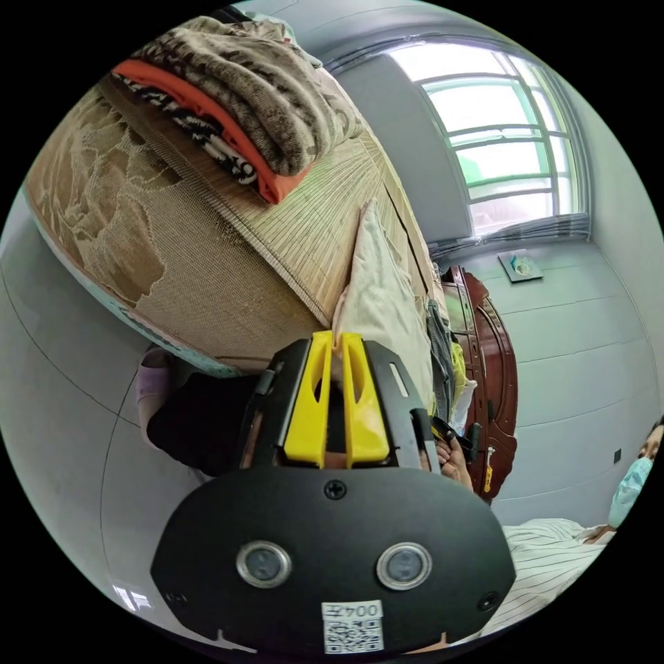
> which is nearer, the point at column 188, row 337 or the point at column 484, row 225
The point at column 188, row 337.
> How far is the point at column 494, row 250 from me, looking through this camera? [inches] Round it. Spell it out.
Eighty-four inches.
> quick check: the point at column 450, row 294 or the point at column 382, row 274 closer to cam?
The point at column 382, row 274.
